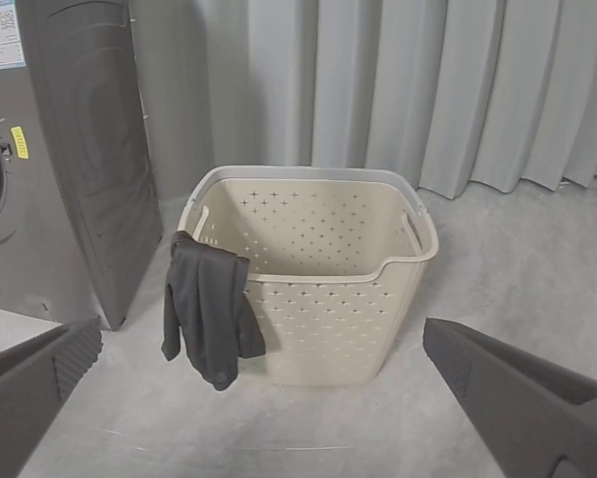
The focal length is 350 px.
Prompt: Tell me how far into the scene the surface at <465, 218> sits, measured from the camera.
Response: 1165 mm or so.

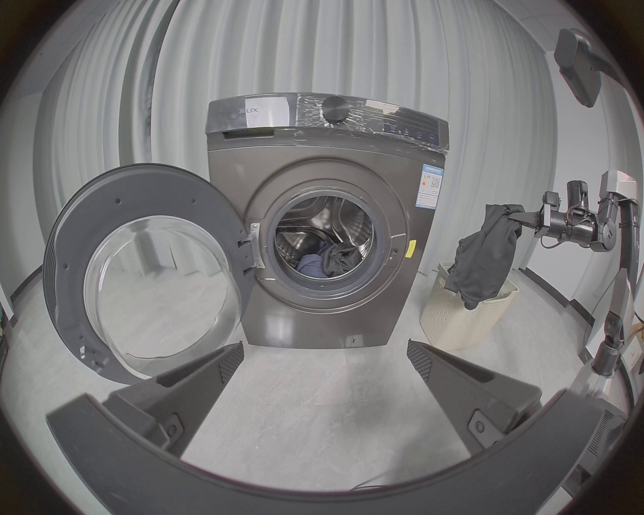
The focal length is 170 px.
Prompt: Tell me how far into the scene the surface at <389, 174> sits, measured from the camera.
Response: 380 mm or so.

